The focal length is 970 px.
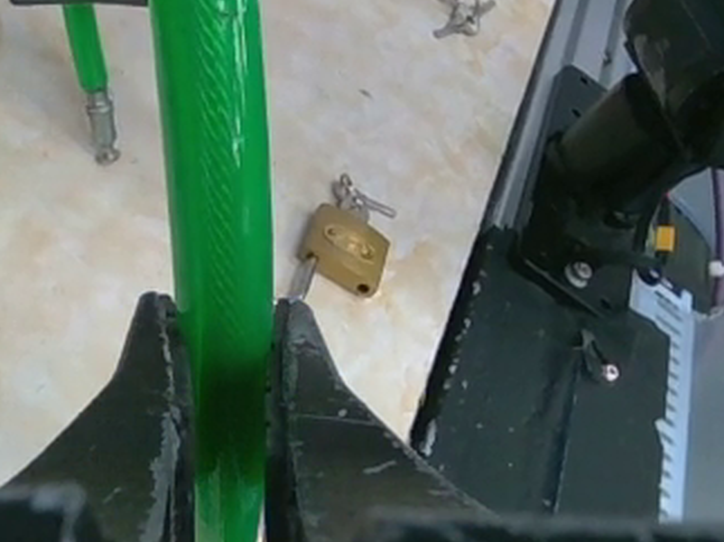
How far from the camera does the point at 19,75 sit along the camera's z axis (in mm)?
386

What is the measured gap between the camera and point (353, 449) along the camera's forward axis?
91mm

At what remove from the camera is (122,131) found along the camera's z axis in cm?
40.1

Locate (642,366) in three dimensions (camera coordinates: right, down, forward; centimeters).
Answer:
(13.7, 4.6, 50.7)

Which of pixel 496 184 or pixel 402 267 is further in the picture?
pixel 496 184

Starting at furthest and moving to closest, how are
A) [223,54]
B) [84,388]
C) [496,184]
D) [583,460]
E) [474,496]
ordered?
[496,184] → [583,460] → [84,388] → [223,54] → [474,496]

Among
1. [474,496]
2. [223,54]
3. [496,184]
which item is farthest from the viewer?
[496,184]

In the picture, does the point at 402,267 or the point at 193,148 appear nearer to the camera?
the point at 193,148

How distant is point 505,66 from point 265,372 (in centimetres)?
52.1

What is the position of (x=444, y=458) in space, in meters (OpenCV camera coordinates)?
(0.007, 0.017, 0.090)

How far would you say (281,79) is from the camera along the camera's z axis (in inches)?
18.88

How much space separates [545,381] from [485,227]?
0.298 feet

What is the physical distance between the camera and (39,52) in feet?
1.309

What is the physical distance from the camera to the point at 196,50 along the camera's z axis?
0.101 metres

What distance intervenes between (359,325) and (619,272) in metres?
0.177

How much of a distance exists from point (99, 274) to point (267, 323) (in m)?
0.256

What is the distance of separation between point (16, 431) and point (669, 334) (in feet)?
1.166

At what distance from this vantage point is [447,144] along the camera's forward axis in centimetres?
53.1

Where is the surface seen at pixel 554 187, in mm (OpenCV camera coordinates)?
(102, -46, 541)

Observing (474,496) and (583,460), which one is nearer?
(474,496)

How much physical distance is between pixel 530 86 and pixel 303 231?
0.244 meters

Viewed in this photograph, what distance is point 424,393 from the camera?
0.428 m

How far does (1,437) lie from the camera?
0.304 m
